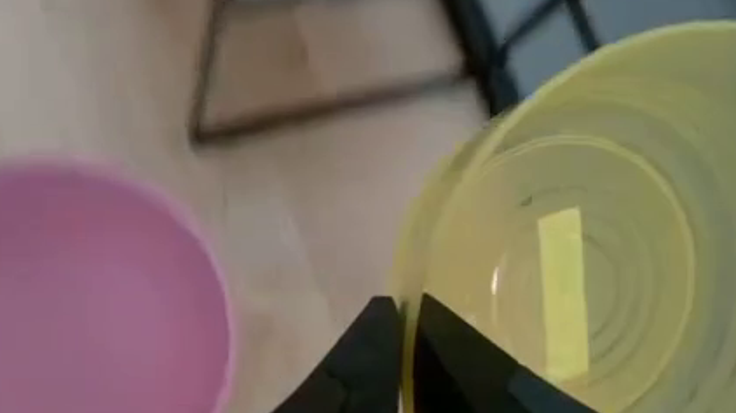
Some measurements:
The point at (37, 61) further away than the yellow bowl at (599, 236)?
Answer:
Yep.
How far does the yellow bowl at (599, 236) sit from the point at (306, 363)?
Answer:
19.9 cm.
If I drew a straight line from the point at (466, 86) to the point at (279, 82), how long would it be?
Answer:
12.9 cm.
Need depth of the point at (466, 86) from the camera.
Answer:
38.6 cm.
